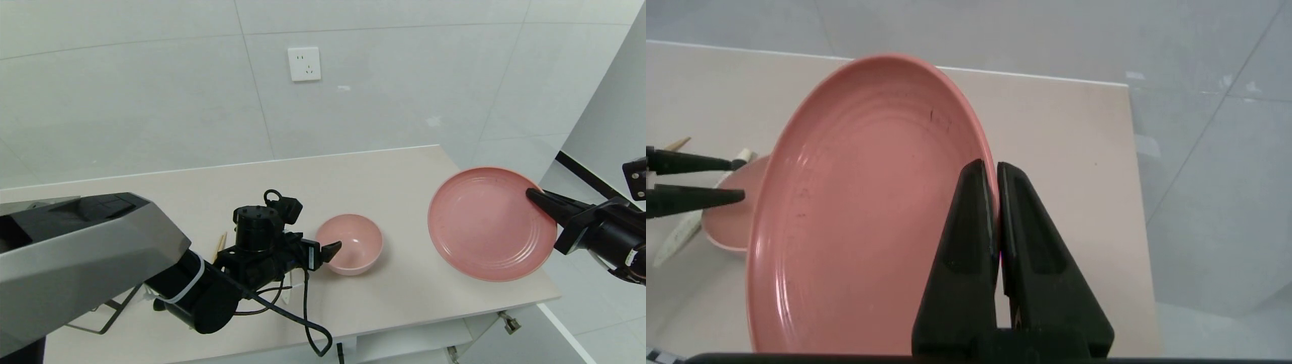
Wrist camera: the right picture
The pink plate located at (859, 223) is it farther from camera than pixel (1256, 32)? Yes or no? No
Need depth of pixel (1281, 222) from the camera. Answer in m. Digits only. 0.717
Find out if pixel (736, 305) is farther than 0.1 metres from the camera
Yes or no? Yes
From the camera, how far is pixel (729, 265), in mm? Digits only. 401
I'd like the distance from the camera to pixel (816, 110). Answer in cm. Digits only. 19.8
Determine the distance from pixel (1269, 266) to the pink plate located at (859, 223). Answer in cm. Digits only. 105.9
